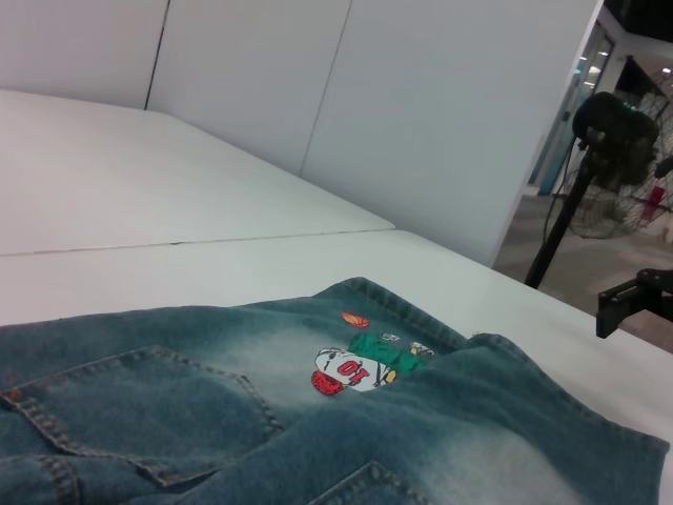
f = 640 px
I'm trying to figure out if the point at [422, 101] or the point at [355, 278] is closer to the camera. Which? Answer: point at [355, 278]
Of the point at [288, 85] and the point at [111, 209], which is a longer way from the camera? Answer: point at [288, 85]
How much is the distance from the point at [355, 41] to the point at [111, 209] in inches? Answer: 24
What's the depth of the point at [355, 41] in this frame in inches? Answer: 44
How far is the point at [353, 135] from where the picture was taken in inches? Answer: 45
